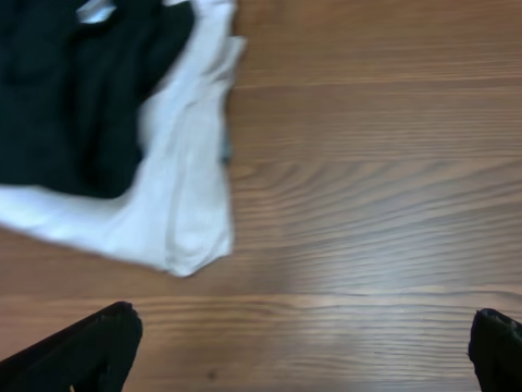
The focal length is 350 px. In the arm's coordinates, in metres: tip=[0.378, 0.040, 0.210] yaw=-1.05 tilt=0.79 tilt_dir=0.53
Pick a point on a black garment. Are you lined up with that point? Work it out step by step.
Black garment: pixel (59, 76)
Where the gripper would land, going straight down: (306, 319)
Offset right in the image: about -0.155 m
Offset up in the image: about 0.141 m
Image right, in the arm's axes = (cos(yaw), sin(yaw)) = (cos(-1.05), sin(-1.05)) = (0.498, -0.867)
Image up, in the arm's axes = (-sin(yaw), cos(yaw)) = (0.867, 0.498)
Move = offset right * image right + offset up * image up = -0.155 * (0.498, -0.867) + 0.141 * (0.867, 0.498) = (0.045, 0.205) m
Goal = tip + move = (0.378, 0.040) + (0.045, 0.205) = (0.423, 0.245) m
Distance to move = sqrt(0.045^2 + 0.205^2) = 0.210 m
Lined up (within 0.02 m)? 0.210 >= 0.02, so no
